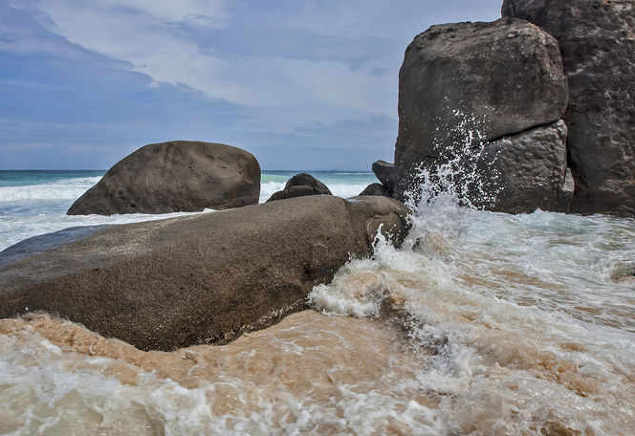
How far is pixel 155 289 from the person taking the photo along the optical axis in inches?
103

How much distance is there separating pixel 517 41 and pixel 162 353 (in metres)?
7.36

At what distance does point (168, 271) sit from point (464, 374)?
5.79ft

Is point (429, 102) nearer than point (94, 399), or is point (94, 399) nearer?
point (94, 399)

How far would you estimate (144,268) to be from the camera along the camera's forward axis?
8.84 feet

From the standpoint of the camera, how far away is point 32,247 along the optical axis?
335 centimetres

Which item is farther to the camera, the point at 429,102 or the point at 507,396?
the point at 429,102

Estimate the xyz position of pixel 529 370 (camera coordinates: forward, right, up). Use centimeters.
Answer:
(206, 93, -68)

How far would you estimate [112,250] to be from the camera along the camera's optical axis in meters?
3.01

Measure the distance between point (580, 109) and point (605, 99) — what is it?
0.35 meters

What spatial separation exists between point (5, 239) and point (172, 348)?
14.1 ft

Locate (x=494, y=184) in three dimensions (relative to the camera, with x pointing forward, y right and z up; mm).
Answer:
(7251, 2763, 533)

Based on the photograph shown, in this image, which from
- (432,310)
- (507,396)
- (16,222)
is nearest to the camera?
(507,396)

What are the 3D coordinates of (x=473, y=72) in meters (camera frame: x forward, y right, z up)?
(7.49, 2.52, 2.38)

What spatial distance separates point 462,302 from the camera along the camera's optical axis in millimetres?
3037

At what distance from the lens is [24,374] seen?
1959 mm

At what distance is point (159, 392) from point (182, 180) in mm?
6967

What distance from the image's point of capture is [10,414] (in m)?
1.69

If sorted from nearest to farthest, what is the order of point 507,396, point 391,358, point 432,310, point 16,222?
point 507,396
point 391,358
point 432,310
point 16,222

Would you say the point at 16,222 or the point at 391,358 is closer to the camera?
the point at 391,358

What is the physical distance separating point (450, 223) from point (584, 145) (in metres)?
3.60

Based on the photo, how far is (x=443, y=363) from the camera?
2.21 metres

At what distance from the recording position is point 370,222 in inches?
161
